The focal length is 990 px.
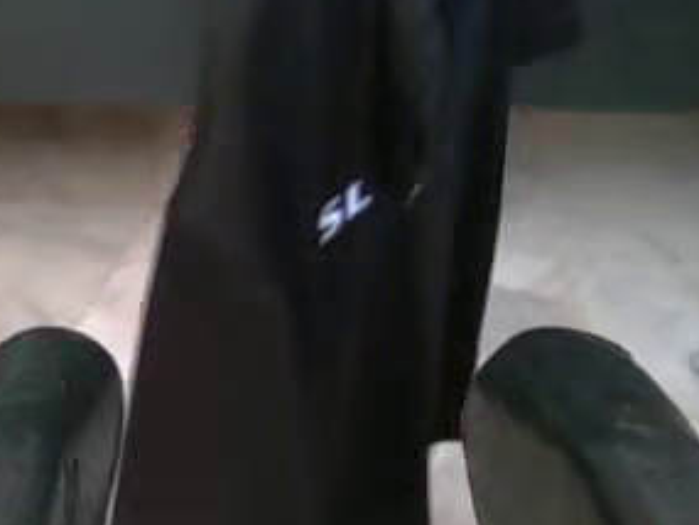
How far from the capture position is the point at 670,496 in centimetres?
7.2

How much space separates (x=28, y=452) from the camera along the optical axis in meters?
0.070

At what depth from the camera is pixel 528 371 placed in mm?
100

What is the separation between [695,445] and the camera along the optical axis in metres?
0.081

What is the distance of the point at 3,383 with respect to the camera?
83 millimetres

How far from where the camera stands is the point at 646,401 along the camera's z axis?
8.9 cm

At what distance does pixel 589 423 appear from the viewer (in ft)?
0.275

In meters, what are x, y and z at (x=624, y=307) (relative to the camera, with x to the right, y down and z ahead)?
(0.323, 0.057, 1.229)

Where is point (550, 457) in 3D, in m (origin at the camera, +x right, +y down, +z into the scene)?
(0.017, 0.016, 0.084)

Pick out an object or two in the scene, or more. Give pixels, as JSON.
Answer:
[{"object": "black shirt", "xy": [342, 241]}]

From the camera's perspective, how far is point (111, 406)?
98mm
